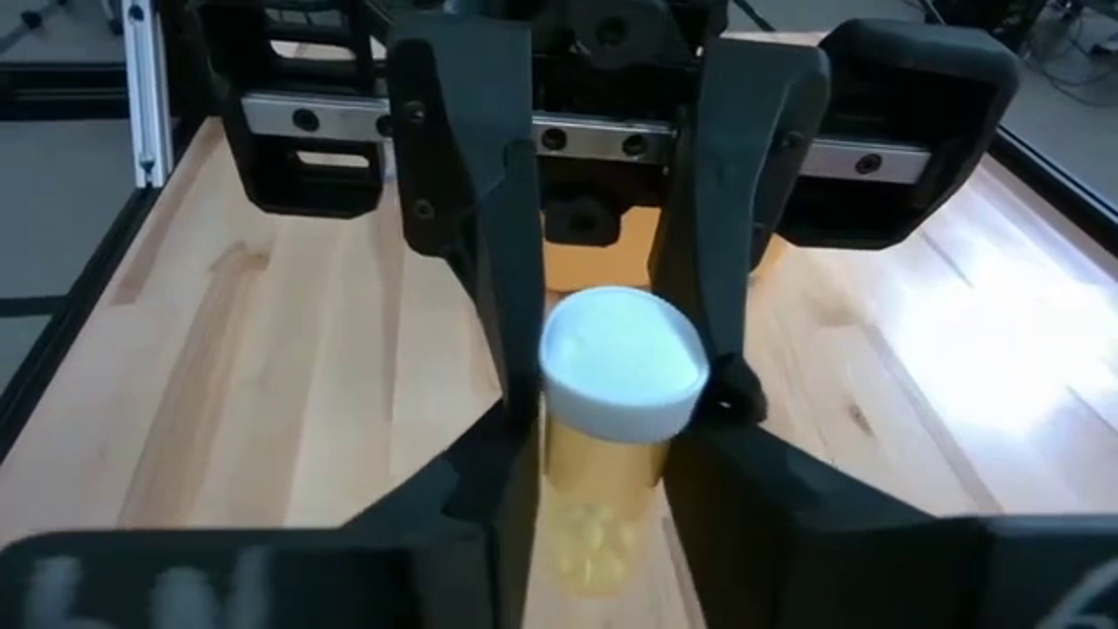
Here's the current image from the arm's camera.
(1) Could a parallel gripper set to 3.9 centimeters close around the white cap?
A: Yes B: No
Solution: A: Yes
(2) What's the depth to the white cap?
A: 14.5 centimeters B: 7.9 centimeters
Solution: B: 7.9 centimeters
